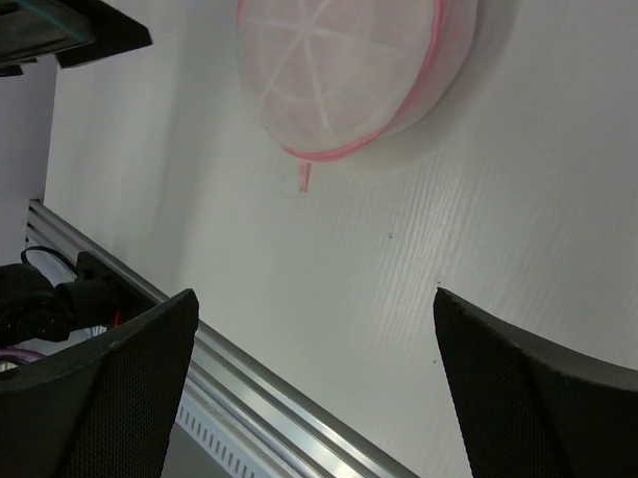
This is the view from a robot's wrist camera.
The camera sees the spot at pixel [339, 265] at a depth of 34.2 centimetres.
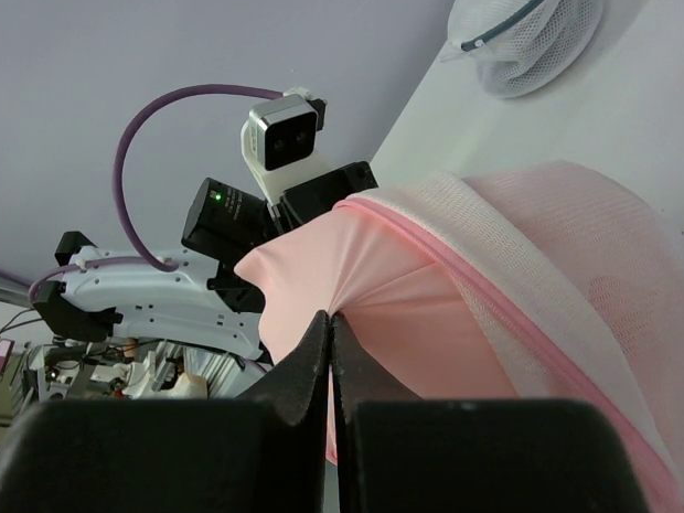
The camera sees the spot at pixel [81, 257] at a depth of 47.3 centimetres.
